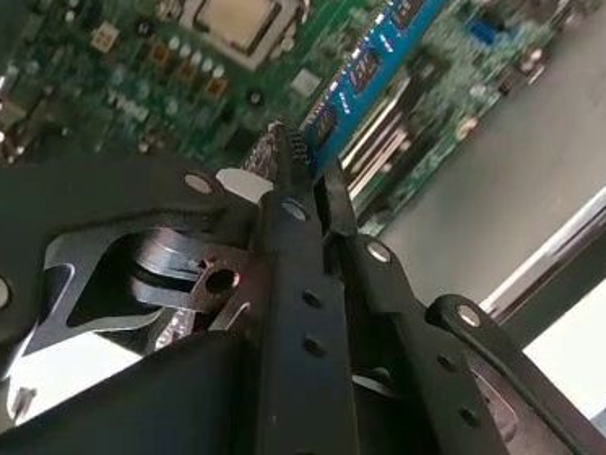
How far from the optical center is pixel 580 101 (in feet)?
1.073

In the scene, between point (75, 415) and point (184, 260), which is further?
point (184, 260)

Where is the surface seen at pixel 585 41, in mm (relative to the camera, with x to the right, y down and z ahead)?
(147, -97, 346)

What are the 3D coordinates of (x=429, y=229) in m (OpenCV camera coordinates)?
(0.074, 0.001, 0.388)

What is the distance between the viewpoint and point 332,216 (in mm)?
137

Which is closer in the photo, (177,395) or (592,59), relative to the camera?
(177,395)

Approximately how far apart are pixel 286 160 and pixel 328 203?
15 mm

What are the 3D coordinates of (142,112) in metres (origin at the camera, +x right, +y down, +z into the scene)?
(-0.097, -0.069, 0.380)

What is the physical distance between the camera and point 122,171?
0.107 metres

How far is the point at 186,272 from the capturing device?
0.114 meters

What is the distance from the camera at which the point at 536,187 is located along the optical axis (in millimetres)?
322

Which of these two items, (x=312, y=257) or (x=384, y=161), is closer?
(x=312, y=257)

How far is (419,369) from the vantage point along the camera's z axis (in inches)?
3.72

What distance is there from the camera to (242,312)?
0.099 metres

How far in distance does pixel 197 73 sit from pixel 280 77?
4.8 centimetres

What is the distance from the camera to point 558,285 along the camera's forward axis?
0.262 meters

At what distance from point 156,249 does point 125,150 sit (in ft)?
0.982

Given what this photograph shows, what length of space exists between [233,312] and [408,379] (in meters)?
0.029

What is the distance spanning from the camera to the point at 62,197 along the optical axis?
0.094m

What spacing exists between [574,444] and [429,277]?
0.261 meters

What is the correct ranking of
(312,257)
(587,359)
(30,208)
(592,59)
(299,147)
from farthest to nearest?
1. (587,359)
2. (592,59)
3. (299,147)
4. (312,257)
5. (30,208)

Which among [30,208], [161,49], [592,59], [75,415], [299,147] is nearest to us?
[75,415]
